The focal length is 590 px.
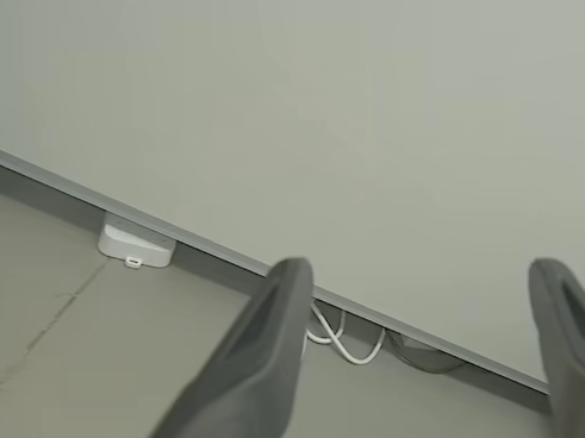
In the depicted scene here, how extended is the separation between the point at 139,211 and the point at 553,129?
53.7 centimetres

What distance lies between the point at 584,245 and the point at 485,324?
190mm

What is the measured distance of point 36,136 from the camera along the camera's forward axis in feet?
2.621

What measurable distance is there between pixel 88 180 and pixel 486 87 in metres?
0.511

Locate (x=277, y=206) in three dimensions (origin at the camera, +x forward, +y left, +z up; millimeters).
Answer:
(782, 17, 16)

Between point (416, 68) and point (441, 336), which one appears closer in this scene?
point (416, 68)

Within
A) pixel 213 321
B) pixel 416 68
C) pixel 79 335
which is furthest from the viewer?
pixel 213 321

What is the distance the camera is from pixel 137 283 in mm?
837

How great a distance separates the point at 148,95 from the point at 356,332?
44.7 cm

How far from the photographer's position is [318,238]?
0.796 metres

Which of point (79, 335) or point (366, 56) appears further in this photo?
point (79, 335)

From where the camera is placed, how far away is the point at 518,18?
1.955ft

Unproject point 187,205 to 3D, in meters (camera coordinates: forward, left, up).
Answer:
(0.807, 0.129, 0.018)

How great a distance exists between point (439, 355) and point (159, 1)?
63.7cm

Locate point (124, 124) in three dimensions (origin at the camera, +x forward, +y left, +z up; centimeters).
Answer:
(76.4, 19.2, 11.3)

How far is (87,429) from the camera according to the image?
25.77 inches

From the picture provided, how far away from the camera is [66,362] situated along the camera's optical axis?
707 mm

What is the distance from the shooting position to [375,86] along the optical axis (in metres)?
0.671

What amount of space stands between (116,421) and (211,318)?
0.198 meters

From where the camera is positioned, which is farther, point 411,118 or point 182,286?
point 182,286

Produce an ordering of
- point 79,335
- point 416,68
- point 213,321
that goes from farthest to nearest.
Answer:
1. point 213,321
2. point 79,335
3. point 416,68

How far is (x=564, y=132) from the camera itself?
648 mm

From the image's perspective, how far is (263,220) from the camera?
0.796 metres
